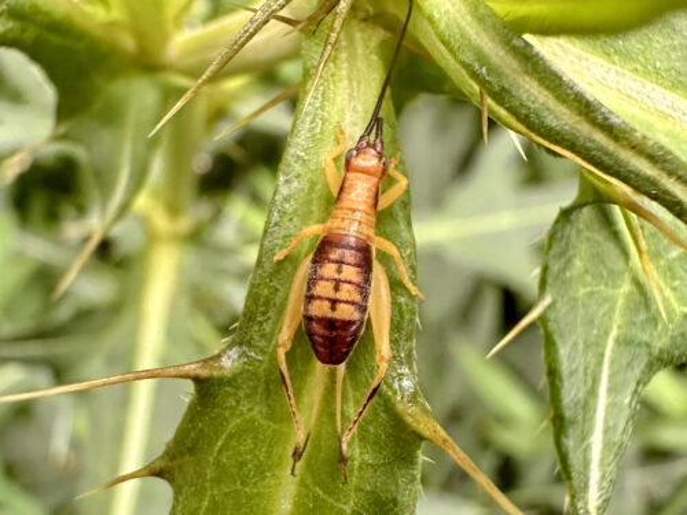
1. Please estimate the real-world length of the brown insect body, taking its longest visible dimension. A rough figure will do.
10 mm
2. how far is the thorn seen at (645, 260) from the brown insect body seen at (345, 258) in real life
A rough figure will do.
13 mm
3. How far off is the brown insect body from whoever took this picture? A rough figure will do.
61 mm
